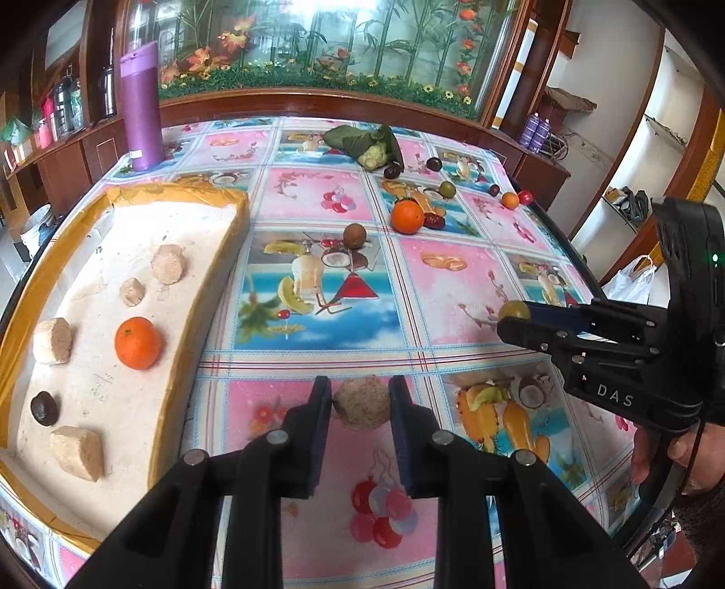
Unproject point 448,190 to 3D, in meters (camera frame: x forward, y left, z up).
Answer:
(0.359, -0.131, 0.176)

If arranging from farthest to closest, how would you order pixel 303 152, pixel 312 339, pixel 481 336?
1. pixel 303 152
2. pixel 481 336
3. pixel 312 339

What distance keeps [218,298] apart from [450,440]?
0.587 feet

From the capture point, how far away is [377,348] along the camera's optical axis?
19.8 cm

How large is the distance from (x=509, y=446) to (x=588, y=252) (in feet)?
4.778

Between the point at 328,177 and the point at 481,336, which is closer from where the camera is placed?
the point at 481,336

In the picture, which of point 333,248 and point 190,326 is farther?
point 333,248

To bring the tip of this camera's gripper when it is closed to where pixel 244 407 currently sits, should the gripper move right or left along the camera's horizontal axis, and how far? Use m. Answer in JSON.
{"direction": "left", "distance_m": 0.070}

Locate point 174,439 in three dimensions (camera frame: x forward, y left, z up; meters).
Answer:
(0.117, 0.101, -0.070)

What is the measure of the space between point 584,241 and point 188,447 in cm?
157.2

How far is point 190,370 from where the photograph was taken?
144 mm

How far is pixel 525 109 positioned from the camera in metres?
1.009

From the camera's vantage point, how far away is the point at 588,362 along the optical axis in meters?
0.097

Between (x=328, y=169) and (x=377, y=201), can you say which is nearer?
(x=377, y=201)

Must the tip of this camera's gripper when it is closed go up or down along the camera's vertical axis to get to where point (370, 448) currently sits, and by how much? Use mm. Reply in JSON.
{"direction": "down", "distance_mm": 47}

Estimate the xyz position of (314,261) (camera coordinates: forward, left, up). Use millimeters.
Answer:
(237, 38, 44)

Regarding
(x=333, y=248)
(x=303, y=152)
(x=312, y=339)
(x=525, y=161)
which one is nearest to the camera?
(x=312, y=339)

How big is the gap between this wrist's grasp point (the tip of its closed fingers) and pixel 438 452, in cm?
6.6

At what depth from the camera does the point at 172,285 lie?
19.3cm

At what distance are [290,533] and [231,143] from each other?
521 mm

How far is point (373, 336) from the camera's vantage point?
20.3cm

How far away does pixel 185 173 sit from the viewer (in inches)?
12.00

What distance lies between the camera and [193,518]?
0.040 metres

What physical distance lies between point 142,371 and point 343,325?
0.500 feet

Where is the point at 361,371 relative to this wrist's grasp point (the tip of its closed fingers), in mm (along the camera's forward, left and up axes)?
(53, -3, -5)

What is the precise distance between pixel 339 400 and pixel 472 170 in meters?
0.526

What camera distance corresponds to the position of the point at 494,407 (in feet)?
0.601
